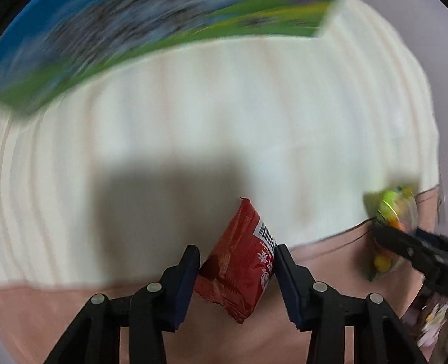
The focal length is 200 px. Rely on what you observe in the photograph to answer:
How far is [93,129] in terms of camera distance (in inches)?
4.46

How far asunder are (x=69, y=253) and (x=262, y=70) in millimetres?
193

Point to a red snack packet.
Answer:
(239, 262)

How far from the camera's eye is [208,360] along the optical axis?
108mm

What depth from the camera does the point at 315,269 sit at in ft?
0.365

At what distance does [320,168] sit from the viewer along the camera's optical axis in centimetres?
11.3

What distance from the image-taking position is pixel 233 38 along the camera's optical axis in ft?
0.393

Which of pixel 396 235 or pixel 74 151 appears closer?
pixel 396 235

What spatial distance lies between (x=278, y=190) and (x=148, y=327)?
0.097m

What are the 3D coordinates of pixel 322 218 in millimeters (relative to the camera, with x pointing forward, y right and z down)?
(112, 62, 22)

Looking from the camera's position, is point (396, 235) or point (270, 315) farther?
point (270, 315)

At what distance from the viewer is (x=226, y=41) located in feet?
0.391

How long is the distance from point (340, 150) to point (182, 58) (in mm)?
125

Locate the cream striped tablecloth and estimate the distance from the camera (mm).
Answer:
(234,124), 115 mm

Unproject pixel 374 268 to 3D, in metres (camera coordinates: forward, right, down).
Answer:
(0.112, 0.120, 0.067)

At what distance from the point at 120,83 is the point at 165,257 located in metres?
0.125

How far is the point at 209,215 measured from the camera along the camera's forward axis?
114 millimetres

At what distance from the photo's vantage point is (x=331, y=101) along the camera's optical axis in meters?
0.118
